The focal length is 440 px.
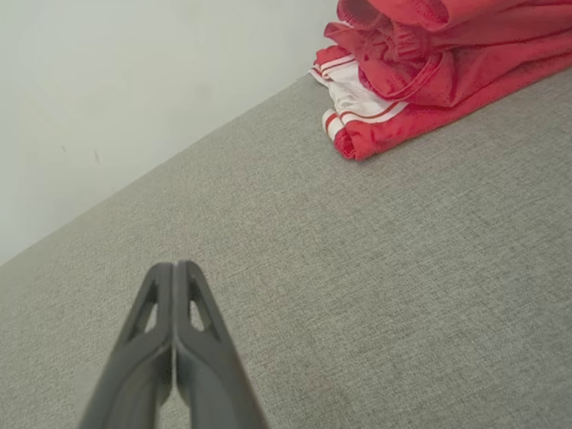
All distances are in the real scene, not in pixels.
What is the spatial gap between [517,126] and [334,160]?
0.10 m

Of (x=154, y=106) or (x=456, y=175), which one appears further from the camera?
(x=154, y=106)

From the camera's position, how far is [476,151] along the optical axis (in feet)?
0.87

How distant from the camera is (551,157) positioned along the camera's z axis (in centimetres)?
24.4

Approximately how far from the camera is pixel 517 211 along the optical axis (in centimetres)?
22.6

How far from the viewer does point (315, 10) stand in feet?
2.06

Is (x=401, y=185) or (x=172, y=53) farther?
(x=172, y=53)

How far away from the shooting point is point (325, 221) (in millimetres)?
267

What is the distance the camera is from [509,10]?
10.65 inches

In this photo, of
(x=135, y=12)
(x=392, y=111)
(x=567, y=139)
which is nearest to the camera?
(x=567, y=139)

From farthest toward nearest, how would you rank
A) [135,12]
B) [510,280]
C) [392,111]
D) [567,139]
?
[135,12] > [392,111] > [567,139] > [510,280]

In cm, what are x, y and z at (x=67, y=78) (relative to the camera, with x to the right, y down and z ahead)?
(-29.6, -18.9, 56.8)

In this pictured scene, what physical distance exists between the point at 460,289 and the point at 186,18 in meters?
0.52

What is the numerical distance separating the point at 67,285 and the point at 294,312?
0.690 feet

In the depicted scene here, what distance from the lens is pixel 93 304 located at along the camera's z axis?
291 millimetres

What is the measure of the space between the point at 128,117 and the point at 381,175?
45.1cm

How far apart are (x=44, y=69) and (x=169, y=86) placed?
17.1 cm

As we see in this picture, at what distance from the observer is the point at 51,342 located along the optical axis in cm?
27.8

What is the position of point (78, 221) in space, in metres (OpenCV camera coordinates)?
(-0.223, 0.005, 0.442)

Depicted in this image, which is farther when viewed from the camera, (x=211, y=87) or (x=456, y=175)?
(x=211, y=87)

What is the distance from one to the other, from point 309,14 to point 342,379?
1.800ft

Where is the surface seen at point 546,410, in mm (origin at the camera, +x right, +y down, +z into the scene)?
(86, 66, 158)

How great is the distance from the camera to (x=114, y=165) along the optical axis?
636 millimetres
